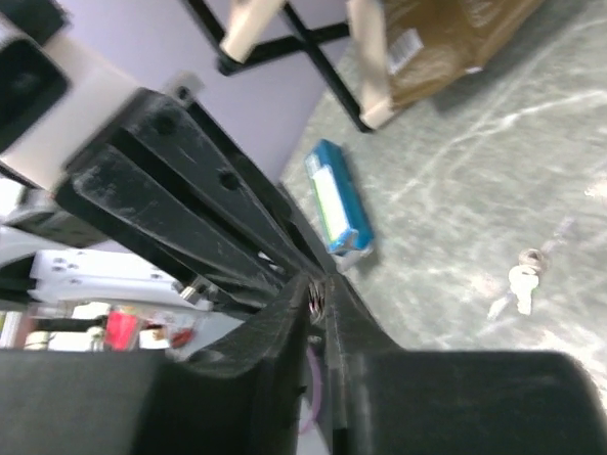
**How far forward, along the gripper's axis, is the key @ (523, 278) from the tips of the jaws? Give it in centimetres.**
around 11.1 cm

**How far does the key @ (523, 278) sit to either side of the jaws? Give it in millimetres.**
right: 170 mm

